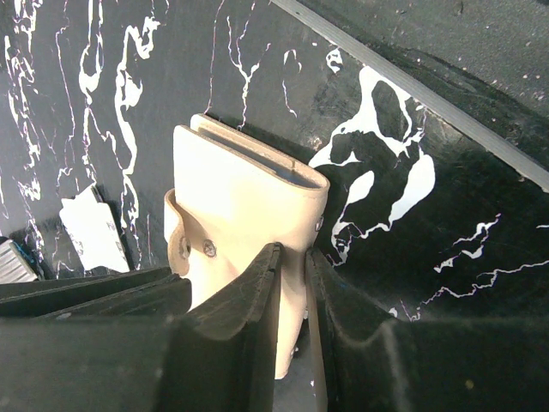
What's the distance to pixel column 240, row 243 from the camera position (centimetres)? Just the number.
16.0
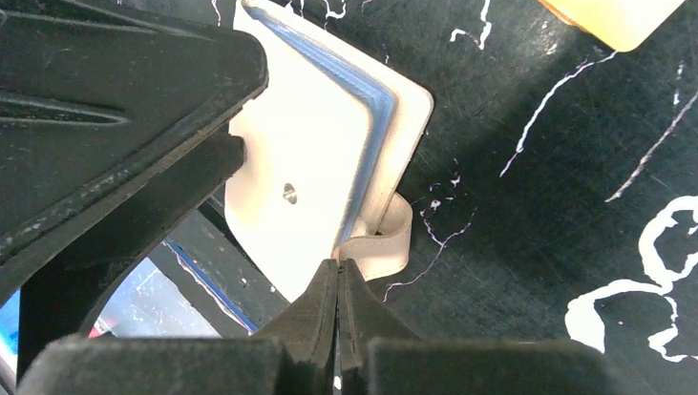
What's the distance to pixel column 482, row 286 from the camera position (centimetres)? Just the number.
15.5
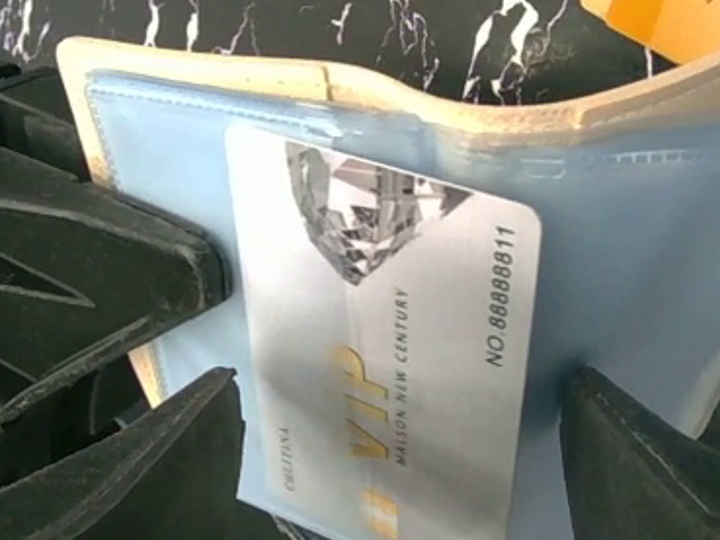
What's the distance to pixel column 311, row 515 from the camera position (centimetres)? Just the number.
17.3
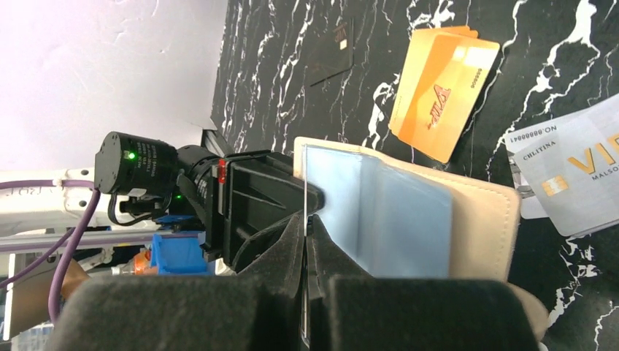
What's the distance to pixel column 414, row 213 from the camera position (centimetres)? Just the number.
16.4
